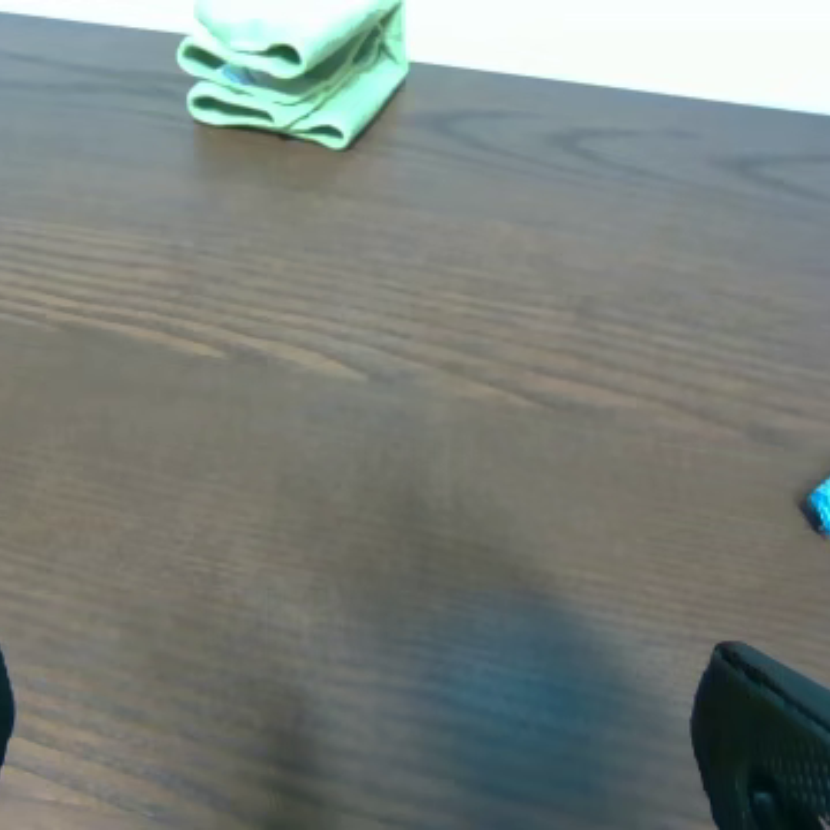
Please estimate how far the cloth @ (298,65) lies ahead of the gripper tips along its pointing axis. Say it as you would aloud.
forty centimetres
My fingers vs the cloth @ (298,65): how far apart, left to right? Say it as you would aloud.
three centimetres to the left
